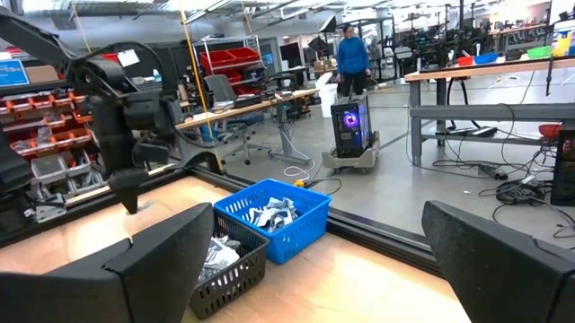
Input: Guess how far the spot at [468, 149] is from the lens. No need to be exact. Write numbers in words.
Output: two hundred fifty-four centimetres
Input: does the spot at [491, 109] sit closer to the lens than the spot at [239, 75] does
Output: yes
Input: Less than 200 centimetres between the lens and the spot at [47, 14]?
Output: no
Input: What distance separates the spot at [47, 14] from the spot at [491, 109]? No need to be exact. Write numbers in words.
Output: four hundred sixty-two centimetres
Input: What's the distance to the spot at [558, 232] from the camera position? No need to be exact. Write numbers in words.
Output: one hundred forty-one centimetres
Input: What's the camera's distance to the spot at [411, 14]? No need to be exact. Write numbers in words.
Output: three hundred seventy-seven centimetres
